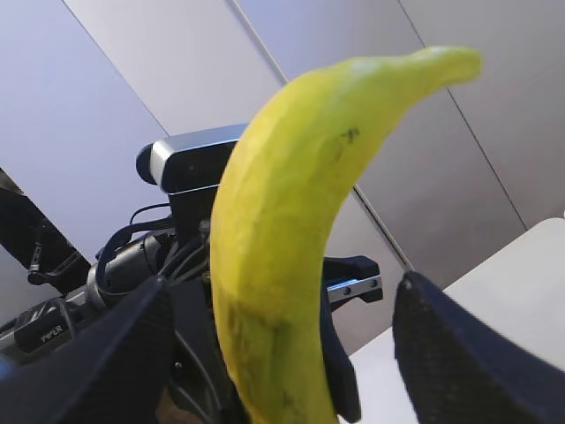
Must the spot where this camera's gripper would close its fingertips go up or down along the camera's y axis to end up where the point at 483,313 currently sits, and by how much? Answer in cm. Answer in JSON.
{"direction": "down", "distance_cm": 17.2}

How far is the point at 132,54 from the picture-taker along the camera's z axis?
121.1cm

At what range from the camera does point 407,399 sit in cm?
68.2

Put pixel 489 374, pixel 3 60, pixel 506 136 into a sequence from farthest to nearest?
pixel 506 136
pixel 3 60
pixel 489 374

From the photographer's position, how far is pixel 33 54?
119.4cm

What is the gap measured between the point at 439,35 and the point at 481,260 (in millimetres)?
726

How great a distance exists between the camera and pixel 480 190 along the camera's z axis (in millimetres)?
1394

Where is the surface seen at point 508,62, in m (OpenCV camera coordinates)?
(0.654, -0.387, 1.273)

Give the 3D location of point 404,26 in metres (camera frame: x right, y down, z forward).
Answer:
(0.356, -0.498, 1.292)

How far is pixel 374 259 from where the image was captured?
133.1 cm

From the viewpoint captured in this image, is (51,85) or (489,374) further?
(51,85)

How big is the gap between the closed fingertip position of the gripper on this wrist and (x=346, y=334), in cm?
139.7

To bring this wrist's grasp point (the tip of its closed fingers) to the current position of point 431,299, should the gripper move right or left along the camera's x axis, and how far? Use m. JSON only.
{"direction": "right", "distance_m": 0.034}

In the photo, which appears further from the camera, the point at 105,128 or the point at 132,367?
the point at 105,128

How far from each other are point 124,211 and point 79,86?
37.7cm

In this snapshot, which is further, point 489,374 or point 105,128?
point 105,128

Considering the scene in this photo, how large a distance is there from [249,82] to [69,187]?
603 mm

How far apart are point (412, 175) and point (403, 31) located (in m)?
0.428

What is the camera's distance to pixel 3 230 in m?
1.712

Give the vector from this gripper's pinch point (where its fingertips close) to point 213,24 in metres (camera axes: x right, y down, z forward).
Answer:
(-0.193, -0.492, 1.071)

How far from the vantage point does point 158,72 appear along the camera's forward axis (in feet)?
4.026

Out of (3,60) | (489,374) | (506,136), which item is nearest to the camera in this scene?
(489,374)

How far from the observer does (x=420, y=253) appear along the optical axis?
1369 mm

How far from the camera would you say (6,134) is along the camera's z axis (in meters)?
1.212

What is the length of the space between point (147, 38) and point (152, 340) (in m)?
1.240

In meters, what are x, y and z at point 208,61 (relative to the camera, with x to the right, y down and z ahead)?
(-0.212, -0.375, 1.220)

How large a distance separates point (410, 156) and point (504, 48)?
1.320 feet
